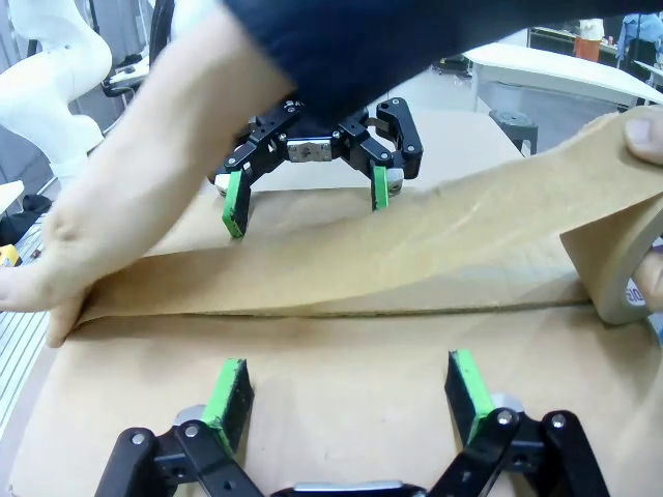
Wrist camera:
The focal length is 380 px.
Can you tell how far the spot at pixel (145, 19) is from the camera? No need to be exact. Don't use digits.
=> one hundred forty-four inches
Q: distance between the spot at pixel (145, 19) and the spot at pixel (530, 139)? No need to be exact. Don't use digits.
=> one hundred eighty-one inches
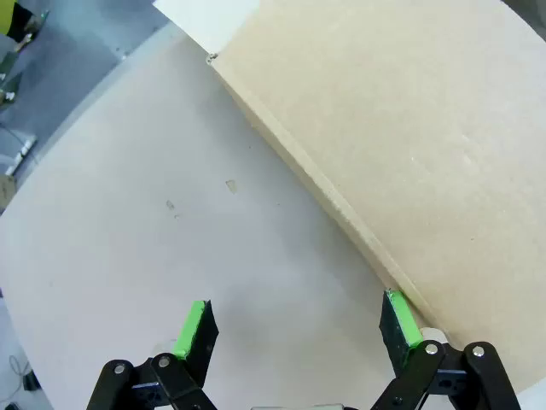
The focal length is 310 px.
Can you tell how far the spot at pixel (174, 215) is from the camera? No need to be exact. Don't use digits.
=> ten inches
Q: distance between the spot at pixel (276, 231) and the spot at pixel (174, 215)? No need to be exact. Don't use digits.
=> four inches
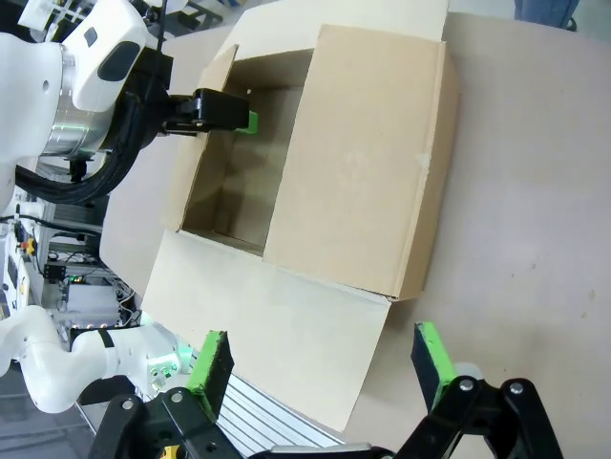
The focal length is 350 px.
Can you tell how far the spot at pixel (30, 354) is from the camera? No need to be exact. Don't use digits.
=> nineteen inches
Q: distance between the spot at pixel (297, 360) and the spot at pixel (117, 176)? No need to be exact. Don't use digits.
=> nine inches
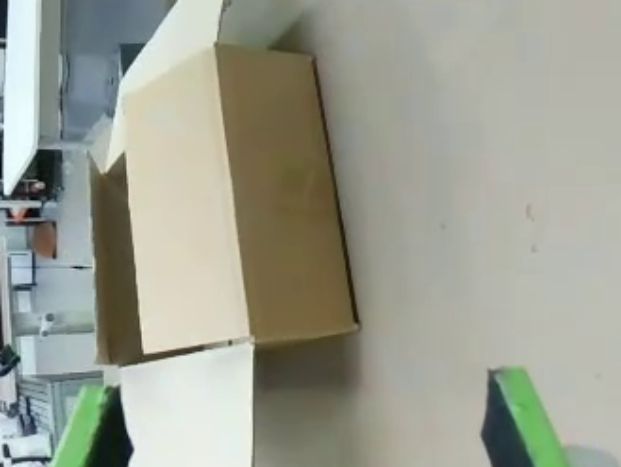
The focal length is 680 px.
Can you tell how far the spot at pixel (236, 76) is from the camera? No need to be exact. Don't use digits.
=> twenty-one inches
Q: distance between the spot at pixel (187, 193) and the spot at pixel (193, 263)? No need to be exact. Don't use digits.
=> two inches
